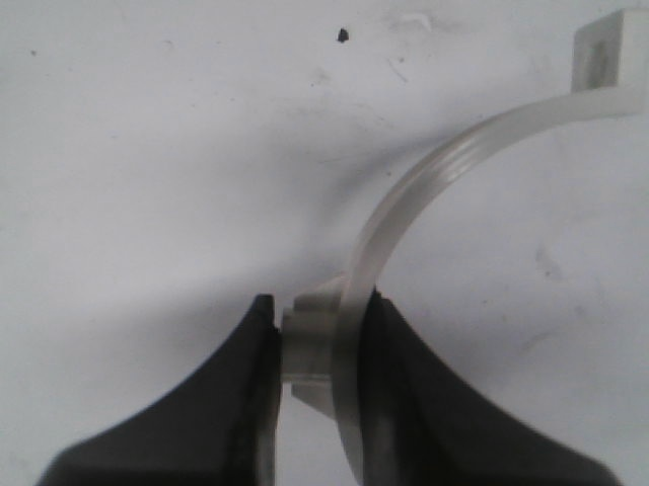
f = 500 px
What is the distance between the camera and point (363, 66) in millimetres?
About 189 mm

Is distance camera to point (95, 124) smaller than 400 mm? (Y/N)
Y

Find the depth of point (392, 275). Report lengths in millimetres.
About 191 mm

distance point (60, 46) and point (621, 53)
Report lengths in millimetres.
About 177 mm

Point (372, 270) is how far from the camera in millimetres?
About 119 mm

Which is farther out, point (261, 352) or point (60, 46)?
Point (60, 46)

Point (621, 53) — depth in millimetres?
About 111 mm

Please estimate how far point (95, 124) lies from point (392, 275). Report lengths in millimetres.
About 123 mm

